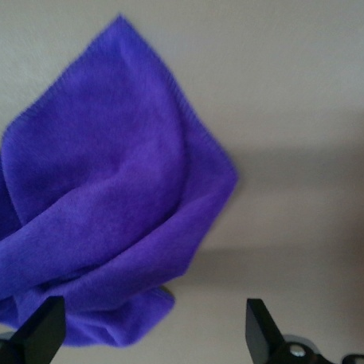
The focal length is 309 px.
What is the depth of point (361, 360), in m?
0.096
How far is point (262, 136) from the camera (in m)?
0.212
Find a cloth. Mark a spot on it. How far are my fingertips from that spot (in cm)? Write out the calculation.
Where the fingertips would meet: at (158, 304), depth ≈ 16.4 cm
Cloth: at (96, 215), depth ≈ 19.9 cm
Forward = object depth - fingertip depth = 19.9 - 16.4 = 3.5 cm
Right of the fingertips ≈ -4.2 cm
Down from the fingertips ≈ -4.5 cm
Total distance = sqrt(forward^2 + right^2 + down^2) = sqrt(3.5^2 + (-4.2)^2 + (-4.5)^2) = 7.1 cm
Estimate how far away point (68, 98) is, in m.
0.203
